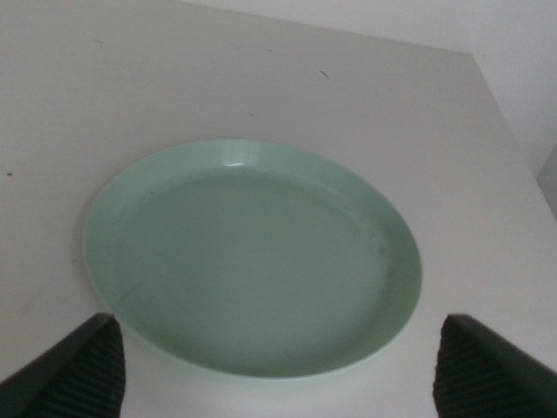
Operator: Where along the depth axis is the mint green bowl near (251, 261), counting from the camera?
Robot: Around 310 mm.
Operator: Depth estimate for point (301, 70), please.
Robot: Around 508 mm.
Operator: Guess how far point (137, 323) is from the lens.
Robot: Around 263 mm.
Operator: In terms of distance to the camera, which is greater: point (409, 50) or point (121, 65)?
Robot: Point (409, 50).
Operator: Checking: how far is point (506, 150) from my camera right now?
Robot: Around 463 mm.
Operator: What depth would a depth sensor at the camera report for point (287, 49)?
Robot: Around 537 mm.
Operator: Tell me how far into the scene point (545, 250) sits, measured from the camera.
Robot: Around 369 mm.
